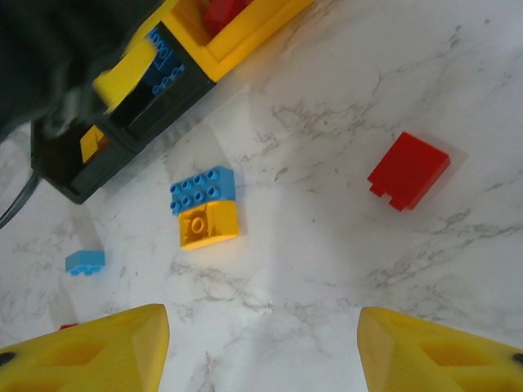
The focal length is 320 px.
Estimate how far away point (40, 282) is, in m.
0.475
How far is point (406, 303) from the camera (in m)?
0.197
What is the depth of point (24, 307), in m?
0.490
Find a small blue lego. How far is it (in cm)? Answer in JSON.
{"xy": [85, 262], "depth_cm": 36.9}
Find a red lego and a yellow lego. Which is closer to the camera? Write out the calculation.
Red lego: at (407, 170), depth ≈ 19.7 cm
Yellow lego: at (210, 224), depth ≈ 27.0 cm
Comparison: 19.7 < 27.0
Closer to the camera: red lego
